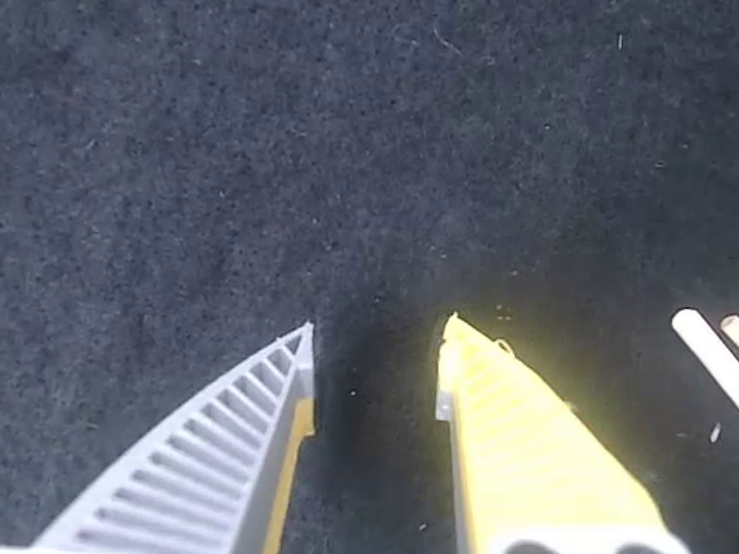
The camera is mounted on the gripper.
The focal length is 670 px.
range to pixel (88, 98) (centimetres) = 13.3
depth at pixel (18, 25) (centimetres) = 13.2
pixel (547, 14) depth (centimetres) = 13.5
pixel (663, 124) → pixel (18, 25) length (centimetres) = 13.0
